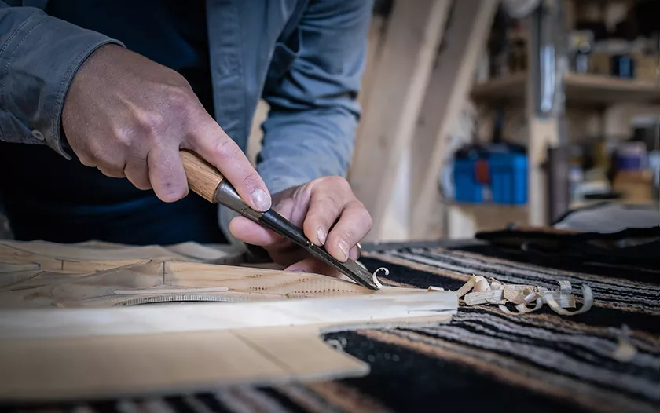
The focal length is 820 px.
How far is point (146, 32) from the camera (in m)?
0.805
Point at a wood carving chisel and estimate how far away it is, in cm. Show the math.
Position in the image: (269, 218)
Opposite edges: (181, 155), (377, 289)
Apparent size = √((377 − 181)² + (289 − 155)²) = 237 px
Physical size ≈ 18.1 cm
Distance = focal length × physical size / apparent size = 820 × 18.1 / 237 = 62.6 cm
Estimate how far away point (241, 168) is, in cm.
61.1
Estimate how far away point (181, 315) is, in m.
0.495
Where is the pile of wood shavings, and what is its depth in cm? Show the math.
Position in the image: (523, 296)
Opposite edges: (456, 291), (592, 302)
Apparent size = √((592 − 456)² + (302 − 291)²) = 136 px
Physical size ≈ 9.8 cm
Distance = focal length × physical size / apparent size = 820 × 9.8 / 136 = 59.1 cm
